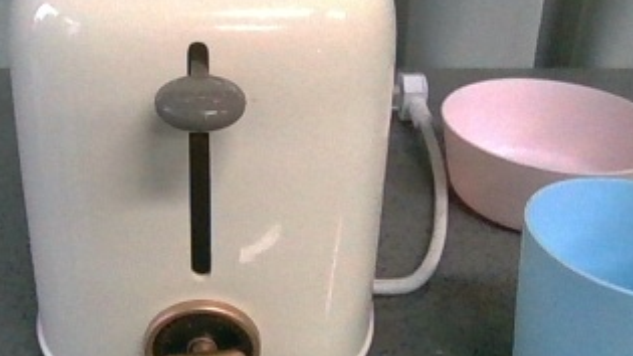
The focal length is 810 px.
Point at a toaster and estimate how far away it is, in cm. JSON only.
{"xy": [201, 91], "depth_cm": 21.3}
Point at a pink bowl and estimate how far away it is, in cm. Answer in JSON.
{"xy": [523, 135], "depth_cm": 48.2}
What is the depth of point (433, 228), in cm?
41.5
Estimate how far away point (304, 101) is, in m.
0.23
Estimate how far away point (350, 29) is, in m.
0.23
